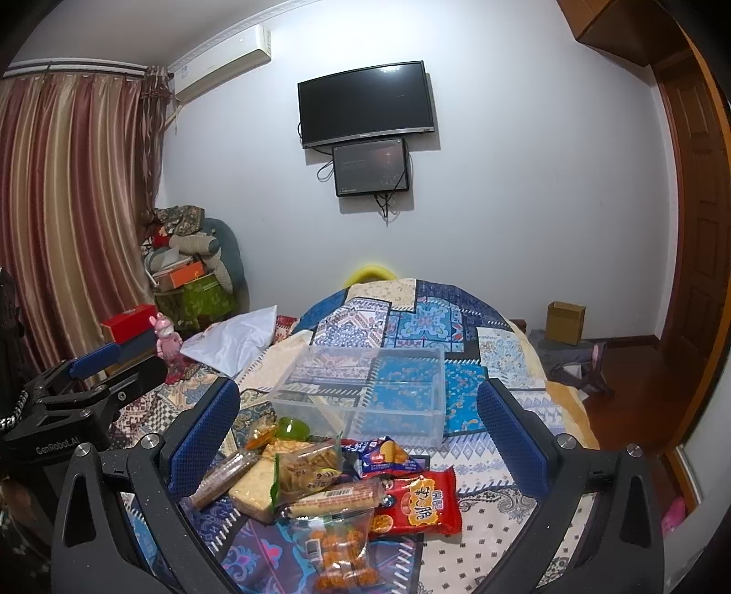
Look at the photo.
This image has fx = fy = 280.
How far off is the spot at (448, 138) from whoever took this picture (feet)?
4.1ft
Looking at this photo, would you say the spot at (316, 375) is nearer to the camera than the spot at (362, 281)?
yes
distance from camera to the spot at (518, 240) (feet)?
4.3ft
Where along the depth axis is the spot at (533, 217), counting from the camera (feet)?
4.1ft
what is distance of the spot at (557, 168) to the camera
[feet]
3.6ft
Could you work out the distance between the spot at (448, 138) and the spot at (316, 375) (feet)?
4.4ft
